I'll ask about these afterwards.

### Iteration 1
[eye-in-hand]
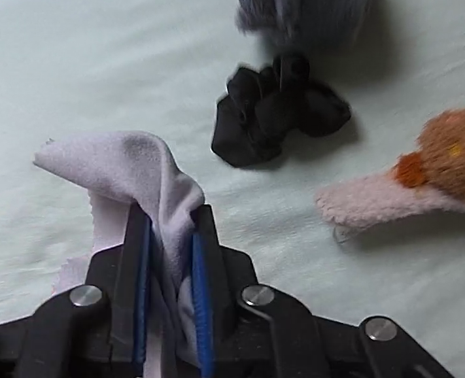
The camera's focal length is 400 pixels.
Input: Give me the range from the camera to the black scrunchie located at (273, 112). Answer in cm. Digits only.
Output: 22.8
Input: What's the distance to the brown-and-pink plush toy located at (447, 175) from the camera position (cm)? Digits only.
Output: 17.9
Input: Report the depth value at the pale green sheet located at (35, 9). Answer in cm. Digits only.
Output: 31.3

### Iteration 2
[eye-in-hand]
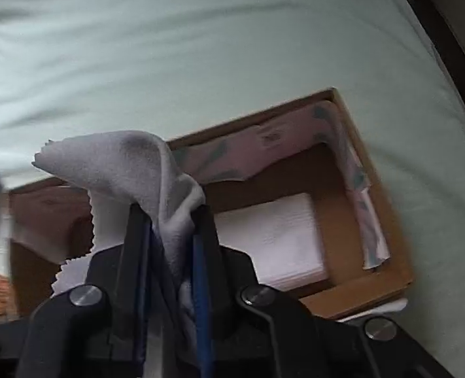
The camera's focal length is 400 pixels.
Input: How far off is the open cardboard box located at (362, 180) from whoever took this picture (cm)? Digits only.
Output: 30.3
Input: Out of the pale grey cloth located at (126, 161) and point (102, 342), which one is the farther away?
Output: pale grey cloth located at (126, 161)
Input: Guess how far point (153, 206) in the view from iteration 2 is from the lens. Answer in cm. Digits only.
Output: 12.6
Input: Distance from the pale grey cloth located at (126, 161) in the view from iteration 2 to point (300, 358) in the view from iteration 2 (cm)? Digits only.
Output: 9.1
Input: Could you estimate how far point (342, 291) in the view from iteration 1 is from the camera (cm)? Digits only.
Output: 23.1
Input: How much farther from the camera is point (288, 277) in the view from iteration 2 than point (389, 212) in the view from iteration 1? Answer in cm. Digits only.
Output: 14.5
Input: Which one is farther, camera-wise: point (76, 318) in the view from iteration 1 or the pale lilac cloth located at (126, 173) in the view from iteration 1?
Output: pale lilac cloth located at (126, 173) in the view from iteration 1
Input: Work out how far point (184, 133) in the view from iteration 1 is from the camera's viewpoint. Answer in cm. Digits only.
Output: 26.5
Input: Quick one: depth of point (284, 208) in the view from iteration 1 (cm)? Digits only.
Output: 24.5
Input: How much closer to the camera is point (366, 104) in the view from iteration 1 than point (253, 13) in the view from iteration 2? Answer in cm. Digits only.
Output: 22.4
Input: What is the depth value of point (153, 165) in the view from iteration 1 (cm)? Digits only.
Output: 13.1
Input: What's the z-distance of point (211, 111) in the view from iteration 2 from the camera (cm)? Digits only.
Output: 43.5
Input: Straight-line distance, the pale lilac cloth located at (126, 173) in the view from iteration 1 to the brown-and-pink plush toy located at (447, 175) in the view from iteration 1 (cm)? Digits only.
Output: 15.0
